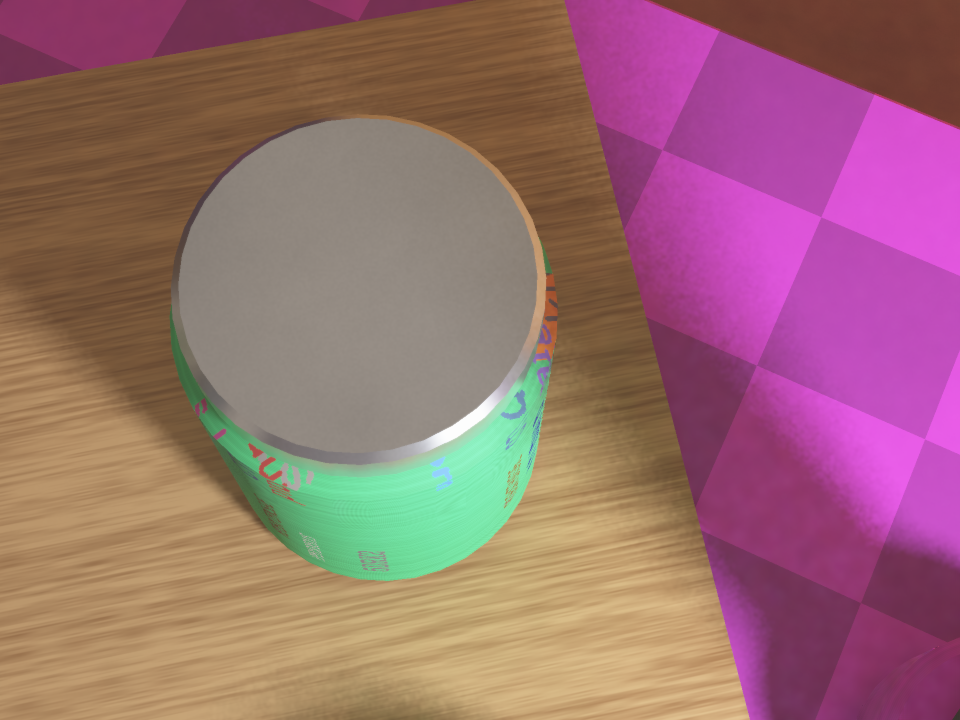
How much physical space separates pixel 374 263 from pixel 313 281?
1.4 centimetres

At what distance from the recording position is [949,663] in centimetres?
39.6

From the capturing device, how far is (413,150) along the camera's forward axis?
13.38 inches

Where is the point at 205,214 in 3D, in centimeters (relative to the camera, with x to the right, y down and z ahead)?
(-6.0, -3.2, 33.4)

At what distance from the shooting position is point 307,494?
1.104 feet

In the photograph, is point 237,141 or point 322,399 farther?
point 237,141

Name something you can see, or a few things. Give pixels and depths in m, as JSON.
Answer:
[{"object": "jar", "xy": [367, 341], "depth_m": 0.326}]

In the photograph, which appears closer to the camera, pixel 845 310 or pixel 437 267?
pixel 437 267

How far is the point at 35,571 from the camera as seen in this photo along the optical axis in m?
0.436

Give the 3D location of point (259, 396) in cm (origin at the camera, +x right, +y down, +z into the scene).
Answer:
(-4.6, 0.8, 32.2)

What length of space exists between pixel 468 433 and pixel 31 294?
194 millimetres

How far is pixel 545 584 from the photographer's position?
436mm

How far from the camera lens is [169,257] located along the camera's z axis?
1.531 feet

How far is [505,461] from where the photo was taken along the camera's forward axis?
0.361 metres

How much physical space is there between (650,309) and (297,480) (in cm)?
16.4

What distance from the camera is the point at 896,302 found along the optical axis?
1.526ft

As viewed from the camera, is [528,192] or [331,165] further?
[528,192]

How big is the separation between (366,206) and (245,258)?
0.094ft
